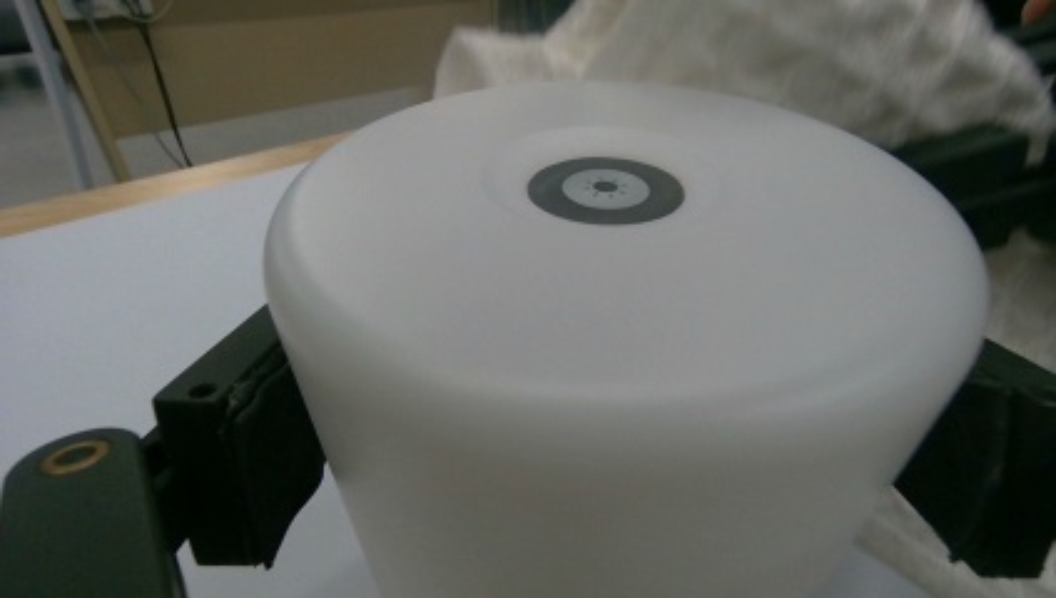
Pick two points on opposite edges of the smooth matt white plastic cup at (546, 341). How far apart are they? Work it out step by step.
Physical span ≈ 7.3 cm
Opposite edges: (282, 341), (980, 341)
Span in the image = 980 − 282 = 698 px
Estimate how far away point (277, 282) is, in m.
0.060
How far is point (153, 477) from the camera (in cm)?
6.7
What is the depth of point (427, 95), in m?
1.793
